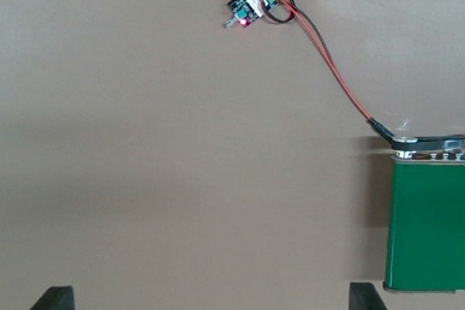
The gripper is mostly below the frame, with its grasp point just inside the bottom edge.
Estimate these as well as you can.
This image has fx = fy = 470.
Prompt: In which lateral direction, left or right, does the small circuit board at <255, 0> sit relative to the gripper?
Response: right

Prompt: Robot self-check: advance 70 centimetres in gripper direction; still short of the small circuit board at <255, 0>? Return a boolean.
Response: false

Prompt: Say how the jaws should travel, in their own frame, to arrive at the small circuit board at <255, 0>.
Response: 2.3 centimetres to the right, 16.6 centimetres up and 39.1 centimetres forward

